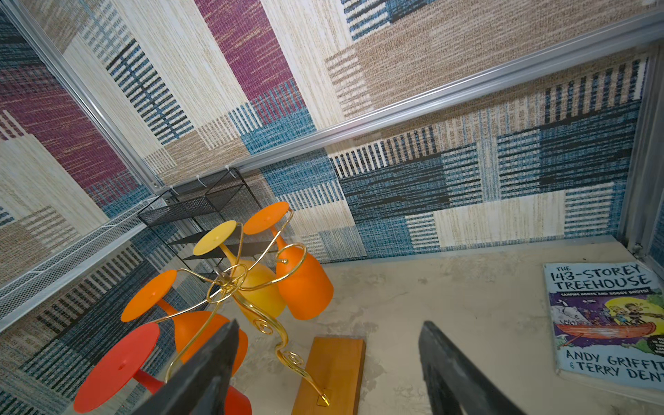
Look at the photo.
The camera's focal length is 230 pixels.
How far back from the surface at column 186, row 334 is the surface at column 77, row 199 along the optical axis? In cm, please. roughly 31.7 cm
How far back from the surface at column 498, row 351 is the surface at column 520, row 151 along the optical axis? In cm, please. roughly 6.7 cm
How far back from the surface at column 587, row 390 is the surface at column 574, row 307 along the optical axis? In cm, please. roughly 5.9 cm
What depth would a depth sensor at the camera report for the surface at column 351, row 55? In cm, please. roughly 45.8 cm
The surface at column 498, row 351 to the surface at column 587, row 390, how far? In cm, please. roughly 10.2 cm
